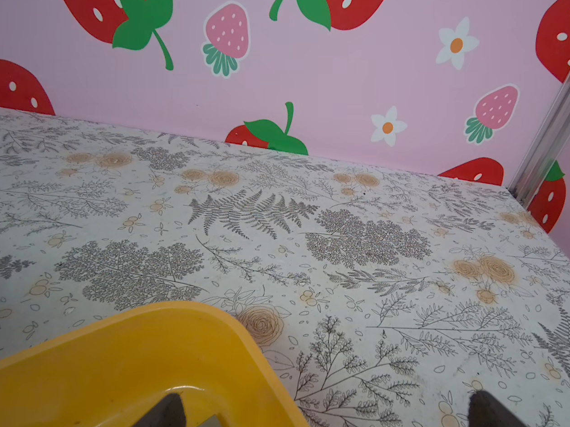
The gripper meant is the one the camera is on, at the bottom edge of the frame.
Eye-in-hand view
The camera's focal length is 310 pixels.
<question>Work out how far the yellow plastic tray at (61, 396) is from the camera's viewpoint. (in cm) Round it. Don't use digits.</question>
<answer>sixteen centimetres</answer>
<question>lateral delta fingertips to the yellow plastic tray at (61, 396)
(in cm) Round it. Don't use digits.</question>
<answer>left: fourteen centimetres</answer>
